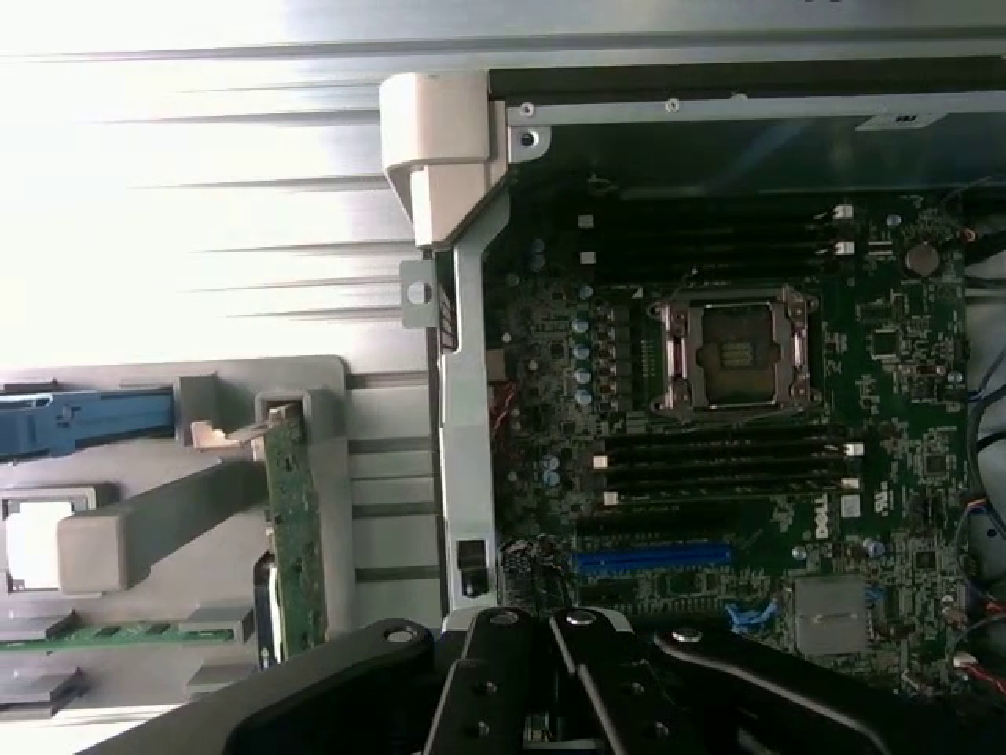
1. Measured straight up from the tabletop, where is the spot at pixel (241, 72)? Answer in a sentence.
The spot at pixel (241, 72) is 0.000 m above the tabletop.
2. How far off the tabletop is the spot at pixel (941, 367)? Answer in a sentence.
Measured up from the tabletop, the spot at pixel (941, 367) is at 0.024 m.
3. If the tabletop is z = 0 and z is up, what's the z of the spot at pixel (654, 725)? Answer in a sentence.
The spot at pixel (654, 725) is 0.300 m above the tabletop.
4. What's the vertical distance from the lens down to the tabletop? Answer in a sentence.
The lens's height over the tabletop is 0.375 m.
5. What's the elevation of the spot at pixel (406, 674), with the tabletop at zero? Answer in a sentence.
The spot at pixel (406, 674) is 0.280 m above the tabletop.
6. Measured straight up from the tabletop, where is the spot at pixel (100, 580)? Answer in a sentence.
Relative to the tabletop, the height of the spot at pixel (100, 580) is 0.144 m.
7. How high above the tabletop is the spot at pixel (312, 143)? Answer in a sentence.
Measured up from the tabletop, the spot at pixel (312, 143) is at 0.000 m.
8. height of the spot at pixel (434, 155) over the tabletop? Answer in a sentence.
Measured up from the tabletop, the spot at pixel (434, 155) is at 0.167 m.
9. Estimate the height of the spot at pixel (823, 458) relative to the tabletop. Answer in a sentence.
Measured up from the tabletop, the spot at pixel (823, 458) is at 0.017 m.
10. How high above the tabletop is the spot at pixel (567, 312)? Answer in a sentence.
The spot at pixel (567, 312) is 0.016 m above the tabletop.
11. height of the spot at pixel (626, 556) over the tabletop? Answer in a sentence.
The spot at pixel (626, 556) is 0.016 m above the tabletop.
